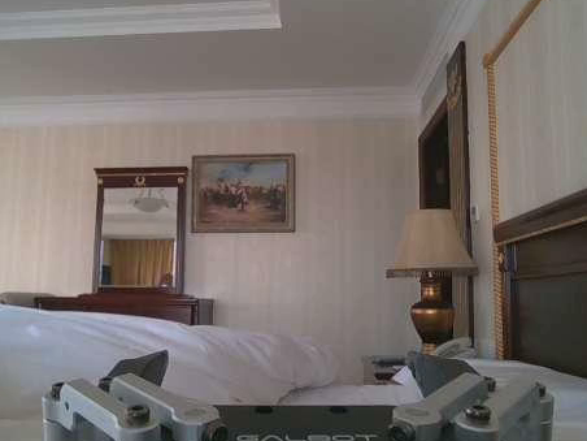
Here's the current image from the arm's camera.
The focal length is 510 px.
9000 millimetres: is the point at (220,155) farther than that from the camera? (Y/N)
N
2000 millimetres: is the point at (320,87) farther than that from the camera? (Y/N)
Y
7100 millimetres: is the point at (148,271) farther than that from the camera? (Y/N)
N
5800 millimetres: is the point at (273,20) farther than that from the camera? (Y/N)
N
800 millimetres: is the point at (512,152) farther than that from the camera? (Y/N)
Y
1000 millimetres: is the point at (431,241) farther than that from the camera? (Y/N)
Y
